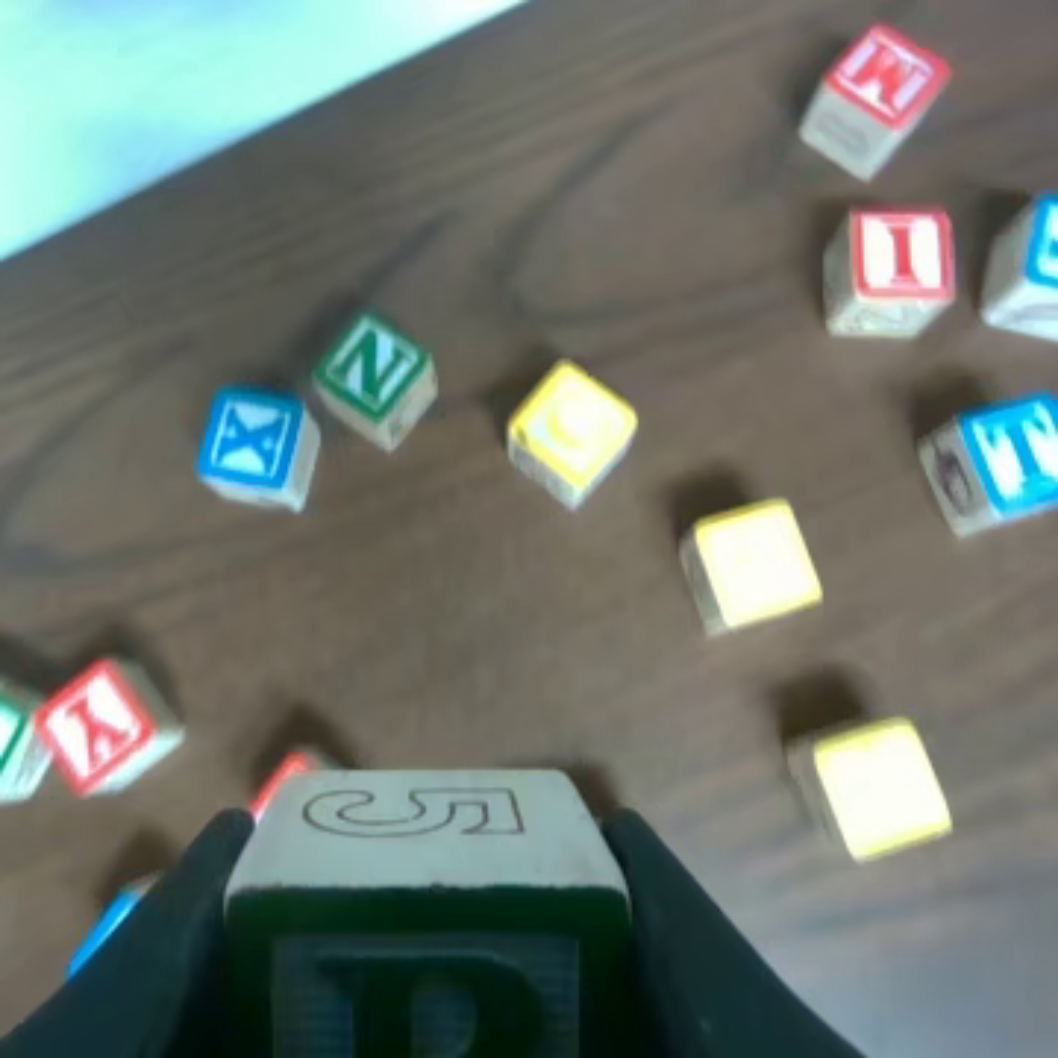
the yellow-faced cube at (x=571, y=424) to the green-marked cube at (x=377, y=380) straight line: 6.3 cm.
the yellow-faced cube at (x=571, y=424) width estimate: 3.2 cm.
